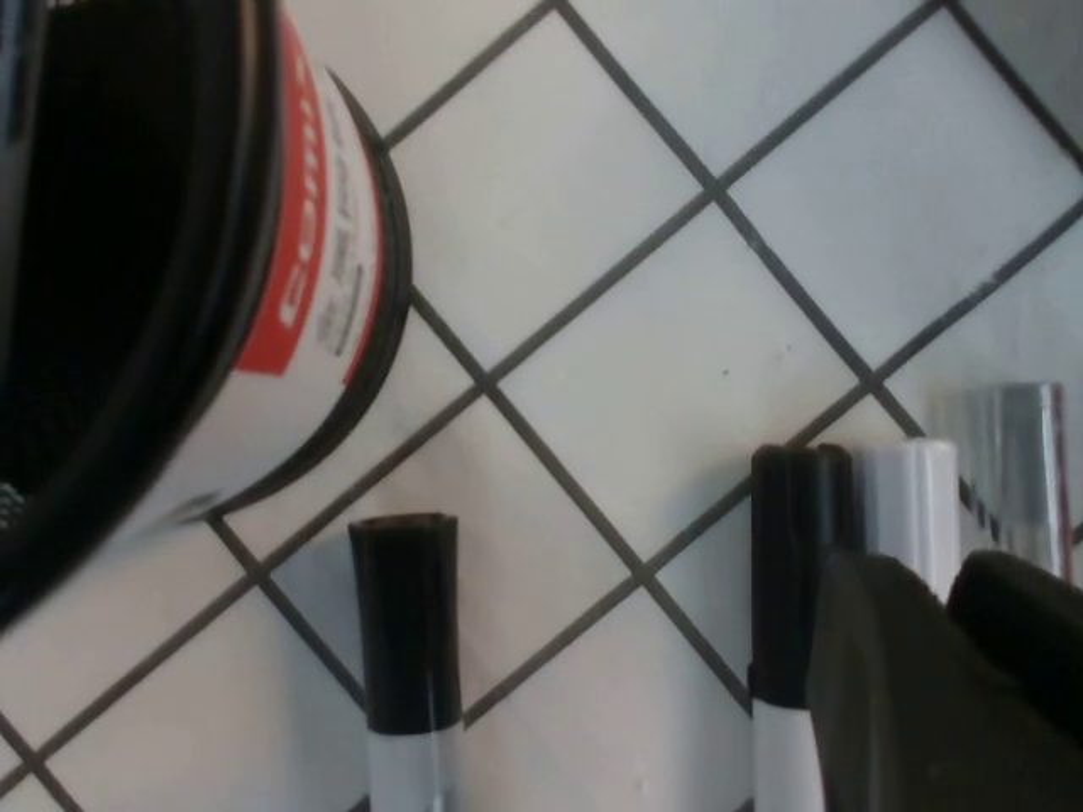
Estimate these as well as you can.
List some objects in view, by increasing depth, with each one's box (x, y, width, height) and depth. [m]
white marker: [750, 447, 108, 365], 0.152 m
white marker: [350, 514, 114, 298], 0.153 m

